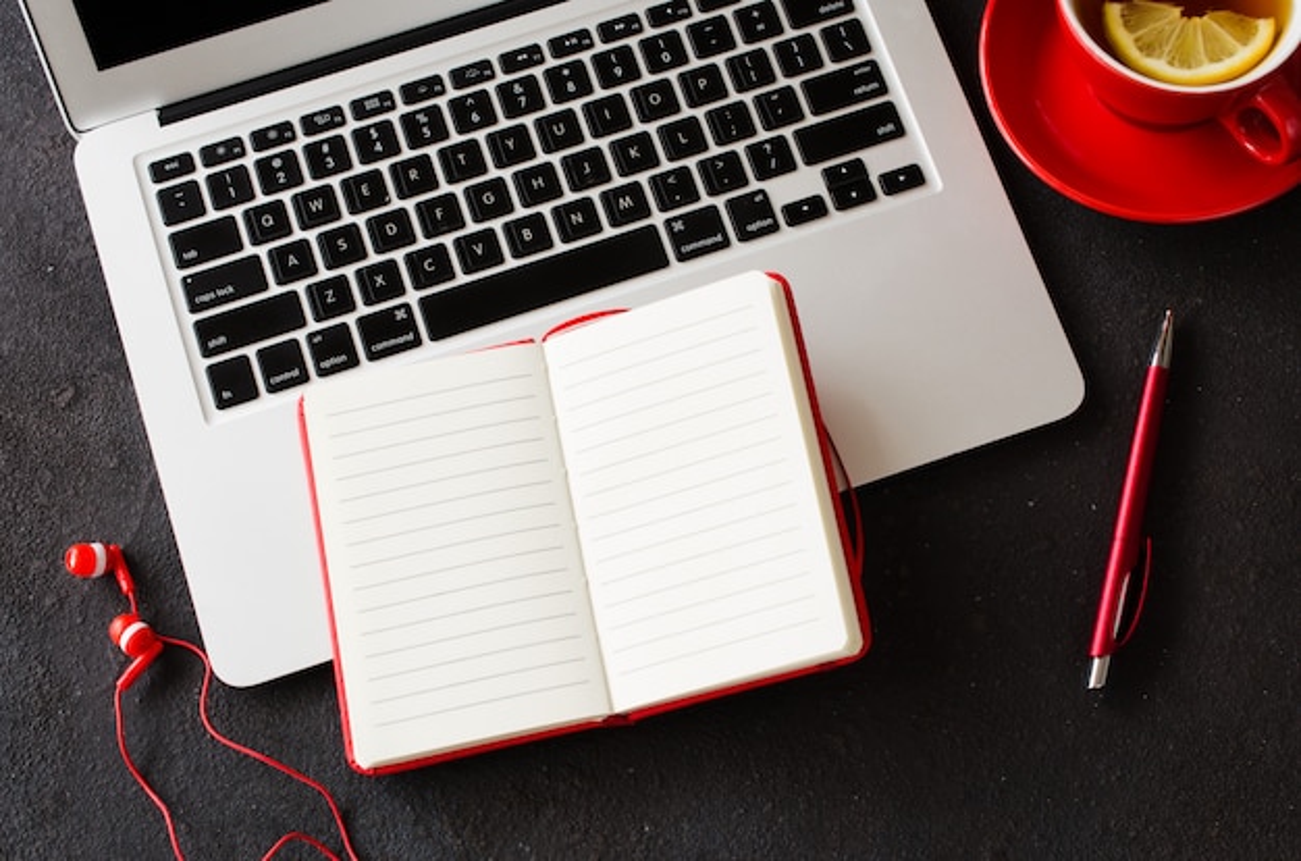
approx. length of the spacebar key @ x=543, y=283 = 3.6in
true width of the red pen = 0.3in
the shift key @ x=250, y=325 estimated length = 1.6in
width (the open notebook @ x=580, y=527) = 7.1in
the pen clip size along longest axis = 1.7in
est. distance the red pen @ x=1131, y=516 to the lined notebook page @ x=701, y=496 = 6.6in
